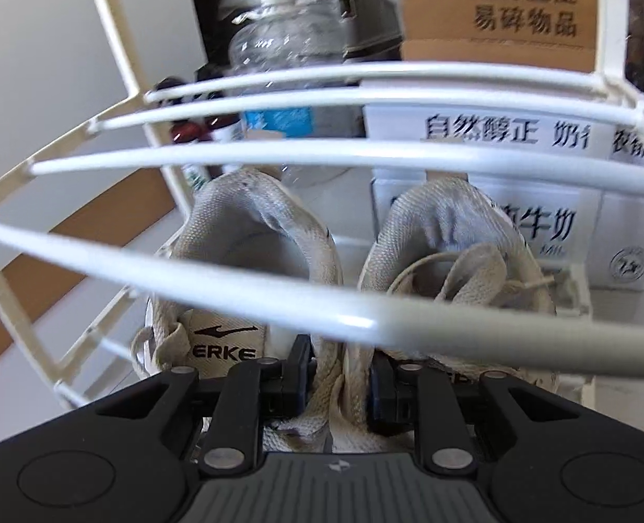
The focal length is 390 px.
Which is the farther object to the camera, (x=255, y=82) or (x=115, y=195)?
(x=115, y=195)

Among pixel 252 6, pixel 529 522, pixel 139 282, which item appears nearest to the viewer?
pixel 529 522

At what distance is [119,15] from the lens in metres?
0.280

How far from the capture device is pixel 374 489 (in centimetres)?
5.1

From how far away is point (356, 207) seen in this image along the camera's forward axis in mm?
499

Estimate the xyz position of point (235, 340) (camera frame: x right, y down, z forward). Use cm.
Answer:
(-2.9, 2.6, 12.4)

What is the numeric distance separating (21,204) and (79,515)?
481mm

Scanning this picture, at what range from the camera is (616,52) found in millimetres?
157

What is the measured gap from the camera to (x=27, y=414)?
0.302 meters

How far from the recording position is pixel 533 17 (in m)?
0.325

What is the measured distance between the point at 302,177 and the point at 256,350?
48.1 centimetres

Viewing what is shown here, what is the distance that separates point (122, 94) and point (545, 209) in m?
0.513

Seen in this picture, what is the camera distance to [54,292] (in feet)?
1.442

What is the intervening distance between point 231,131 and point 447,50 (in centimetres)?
30.4

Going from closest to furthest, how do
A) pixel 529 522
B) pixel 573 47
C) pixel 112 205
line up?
1. pixel 529 522
2. pixel 573 47
3. pixel 112 205

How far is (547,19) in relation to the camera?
1.050 feet

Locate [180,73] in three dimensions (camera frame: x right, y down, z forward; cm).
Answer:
(-21.2, -27.7, 50.0)

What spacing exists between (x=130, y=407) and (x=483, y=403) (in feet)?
0.258

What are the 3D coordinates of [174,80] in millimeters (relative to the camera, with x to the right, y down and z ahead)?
(-198, -239, 449)

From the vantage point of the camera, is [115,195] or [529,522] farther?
[115,195]

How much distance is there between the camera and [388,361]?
10.3cm

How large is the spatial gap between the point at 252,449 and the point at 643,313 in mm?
384

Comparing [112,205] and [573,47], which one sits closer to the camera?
[573,47]
